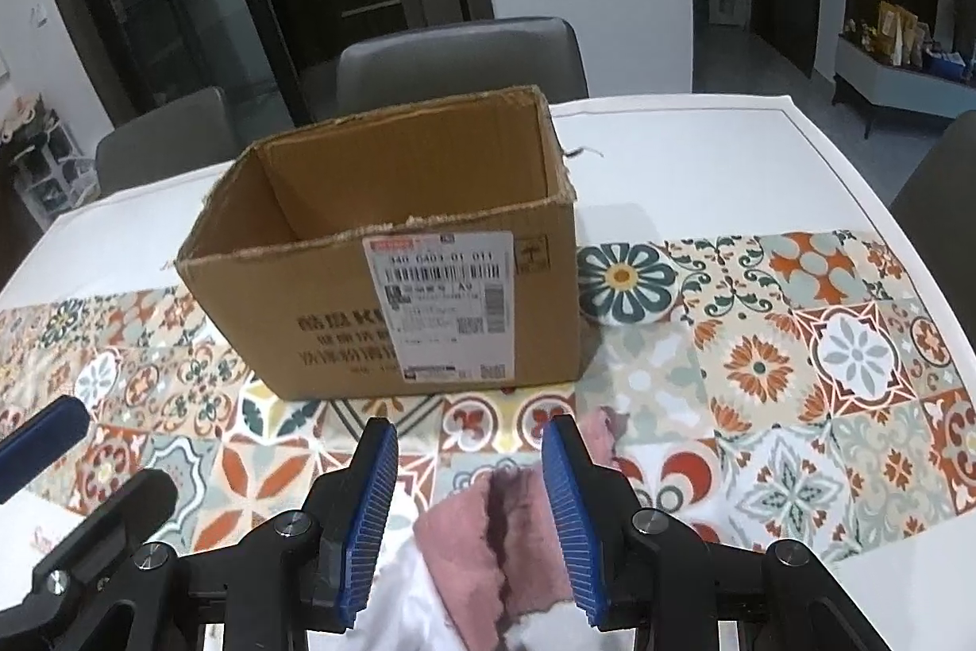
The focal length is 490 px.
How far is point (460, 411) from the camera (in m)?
0.327
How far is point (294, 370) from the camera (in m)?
0.320
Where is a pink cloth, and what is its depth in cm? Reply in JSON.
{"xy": [484, 544], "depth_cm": 22.0}
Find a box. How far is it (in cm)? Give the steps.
Location: (449, 199)
Edges: (366, 113), (388, 395)
Size in the image = √((388 - 366)² + (395 - 113)²) = 283 px
Physical size ≈ 20.3 cm
Depth = focal length · physical size / size in the image = 490 · 20.3 / 283 = 35.1 cm
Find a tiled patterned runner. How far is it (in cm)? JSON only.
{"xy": [780, 383], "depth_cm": 28.7}
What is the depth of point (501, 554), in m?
0.242
